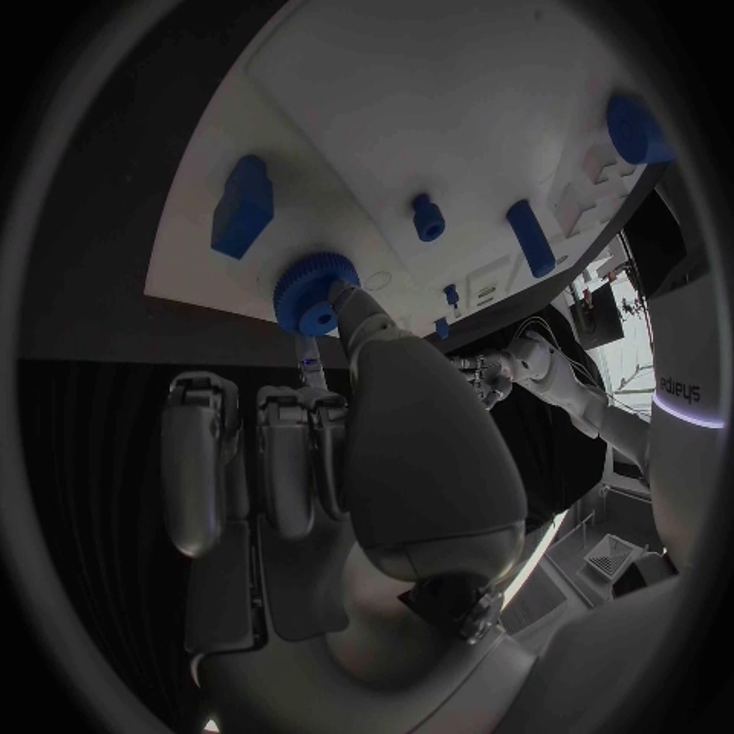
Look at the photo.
how far is the spot at 263,306 from the spot at 245,337 in real life
Use inches. Leave out the unit. Answer: 2.4
blue block visible? Answer: Yep
Does this frame include the small peg? Answer: Yep
